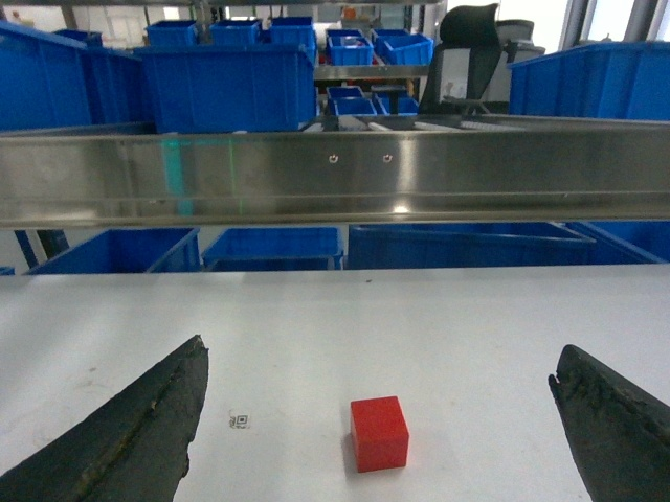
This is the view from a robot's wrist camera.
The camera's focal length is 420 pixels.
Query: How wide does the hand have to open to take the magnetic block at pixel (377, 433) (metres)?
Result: about 0.037 metres
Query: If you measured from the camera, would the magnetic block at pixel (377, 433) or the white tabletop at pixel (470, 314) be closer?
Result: the magnetic block
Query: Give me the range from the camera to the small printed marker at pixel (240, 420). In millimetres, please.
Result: about 338 millimetres
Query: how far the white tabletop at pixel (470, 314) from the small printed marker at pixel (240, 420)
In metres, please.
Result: about 0.265 metres
